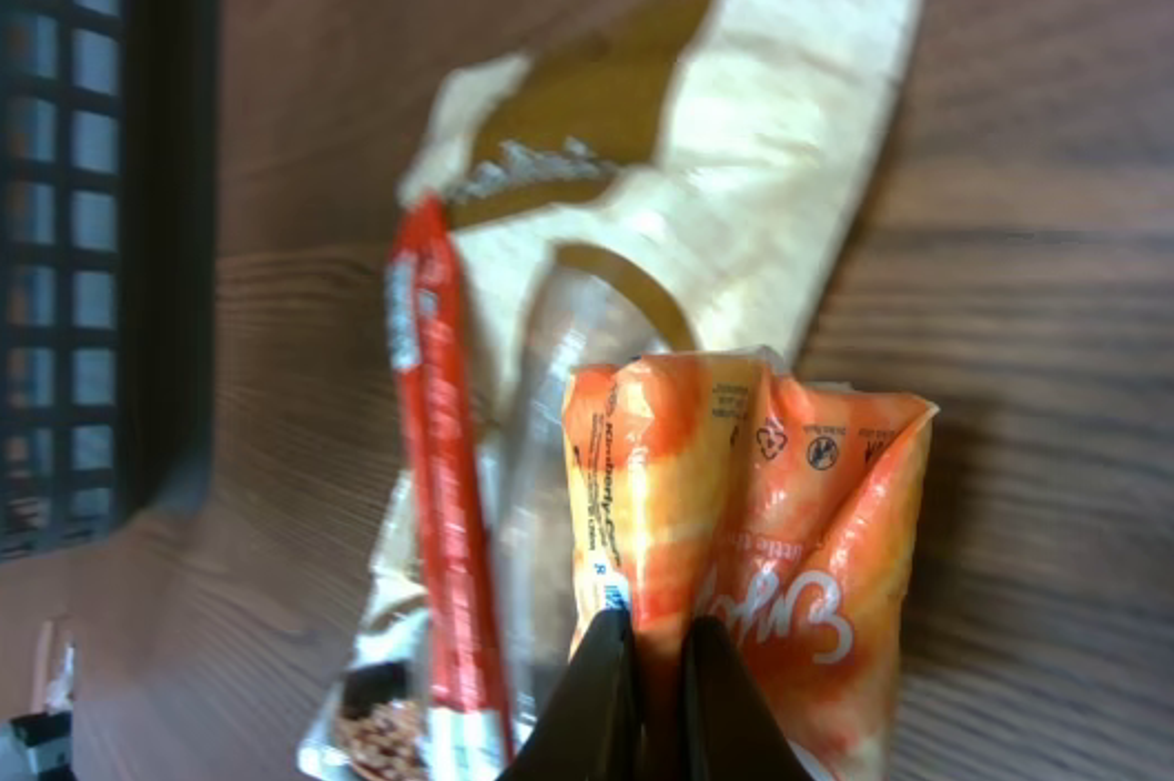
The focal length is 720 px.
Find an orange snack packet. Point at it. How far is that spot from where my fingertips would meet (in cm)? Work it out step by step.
Where the fingertips would meet: pixel (669, 651), depth: about 9.5 cm
Orange snack packet: pixel (749, 471), depth: about 10.0 cm
Forward = object depth - fingertip depth = 10.0 - 9.5 = 0.5 cm
Right of the fingertips: about 1.1 cm
Down from the fingertips: about -2.3 cm
Distance = sqrt(forward^2 + right^2 + down^2) = sqrt(0.5^2 + 1.1^2 + (-2.3)^2) = 2.6 cm
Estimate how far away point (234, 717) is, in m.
0.37
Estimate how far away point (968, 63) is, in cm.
12.9
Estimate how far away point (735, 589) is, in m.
0.10
